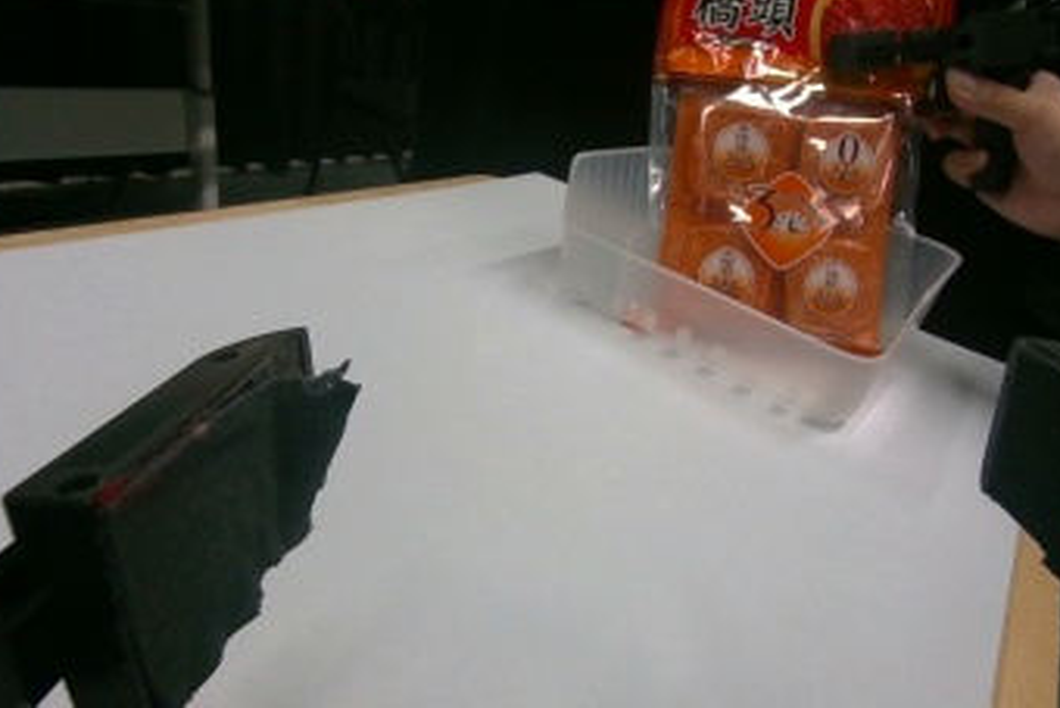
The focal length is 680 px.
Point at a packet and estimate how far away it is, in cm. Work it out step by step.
Pixel: (784, 138)
Edge pixels: (655, 116), (915, 166)
Apparent size = sqrt((915 - 655)**2 + (166 - 116)**2) = 265 px
Real size ~ 17.0 cm
Distance from the camera = focal length * real size / apparent size = 680 * 17.0 / 265 = 43.6 cm
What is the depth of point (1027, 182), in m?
0.416
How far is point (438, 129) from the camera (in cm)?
159.5
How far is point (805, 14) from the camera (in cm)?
42.9
